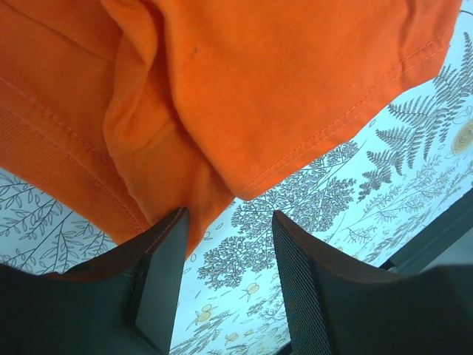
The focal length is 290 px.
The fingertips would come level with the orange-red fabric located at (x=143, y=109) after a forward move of 0.5 inches.
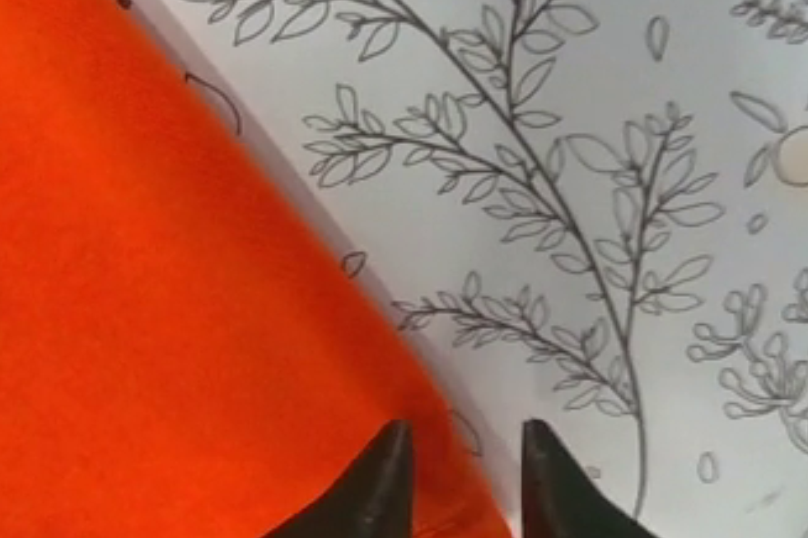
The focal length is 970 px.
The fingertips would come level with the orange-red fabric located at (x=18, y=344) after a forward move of 0.4 inches.
